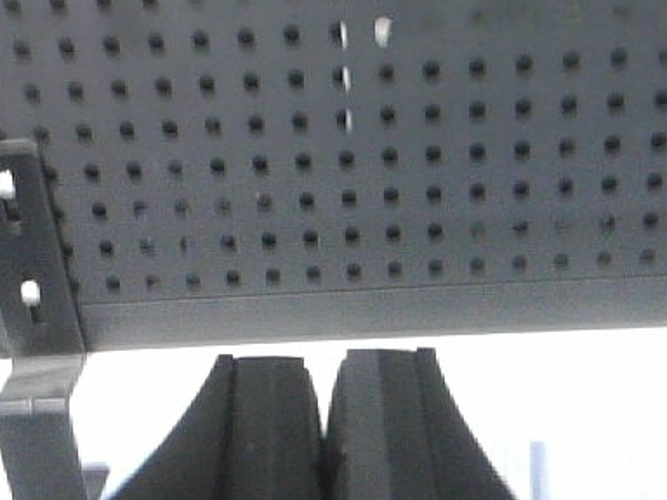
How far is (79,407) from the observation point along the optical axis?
1.102ft

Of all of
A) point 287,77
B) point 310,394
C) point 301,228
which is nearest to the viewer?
point 310,394

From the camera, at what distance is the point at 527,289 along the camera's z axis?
336 mm

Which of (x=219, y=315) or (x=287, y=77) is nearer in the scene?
(x=287, y=77)

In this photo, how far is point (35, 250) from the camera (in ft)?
1.08

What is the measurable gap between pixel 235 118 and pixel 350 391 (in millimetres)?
218

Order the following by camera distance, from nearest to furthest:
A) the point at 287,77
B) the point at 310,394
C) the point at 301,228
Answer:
the point at 310,394 → the point at 287,77 → the point at 301,228

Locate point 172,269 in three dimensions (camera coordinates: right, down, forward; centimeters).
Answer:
(-6.3, 0.8, 33.6)

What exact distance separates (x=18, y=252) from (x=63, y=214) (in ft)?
0.08

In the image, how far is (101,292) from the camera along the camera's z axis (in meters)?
0.34

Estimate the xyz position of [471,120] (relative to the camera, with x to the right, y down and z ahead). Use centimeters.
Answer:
(4.9, -4.6, 30.4)

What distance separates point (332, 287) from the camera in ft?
1.11

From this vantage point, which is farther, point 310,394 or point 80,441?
point 80,441

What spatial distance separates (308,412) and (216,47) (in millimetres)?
217

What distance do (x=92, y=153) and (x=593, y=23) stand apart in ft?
0.60

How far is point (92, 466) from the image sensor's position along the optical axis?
0.35m

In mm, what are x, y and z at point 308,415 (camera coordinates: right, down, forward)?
(-3, 19, 98)

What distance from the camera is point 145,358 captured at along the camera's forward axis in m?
0.35

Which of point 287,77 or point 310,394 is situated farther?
point 287,77

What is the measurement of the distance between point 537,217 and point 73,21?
0.18 m

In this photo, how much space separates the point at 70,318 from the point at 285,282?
0.287ft

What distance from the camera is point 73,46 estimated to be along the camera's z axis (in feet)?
0.96

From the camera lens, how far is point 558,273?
33.2cm
